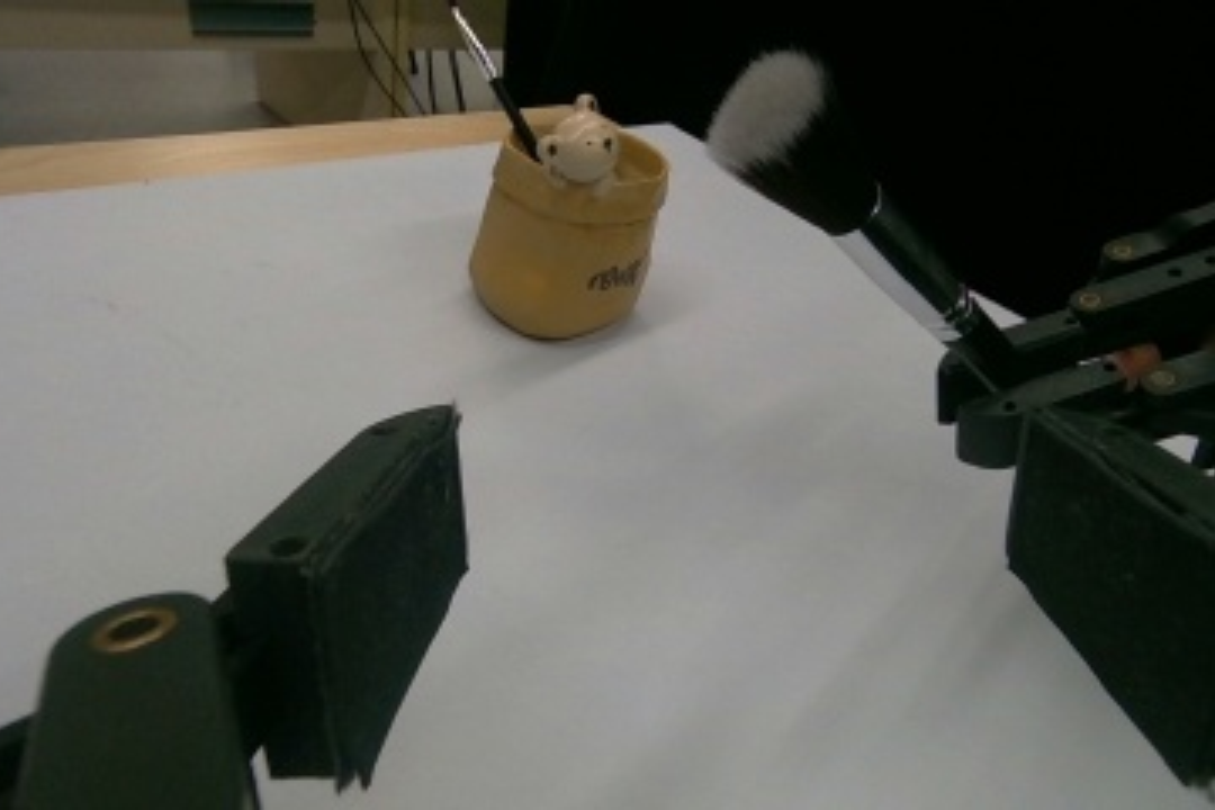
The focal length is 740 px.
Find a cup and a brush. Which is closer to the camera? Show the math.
Cup: pixel (558, 261), depth ~ 31.3 cm
Brush: pixel (784, 140), depth ~ 12.1 cm
Compare the depths: 12.1 < 31.3
Closer to the camera: brush
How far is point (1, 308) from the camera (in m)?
0.269
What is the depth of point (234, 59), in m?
2.064
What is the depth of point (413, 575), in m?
0.082
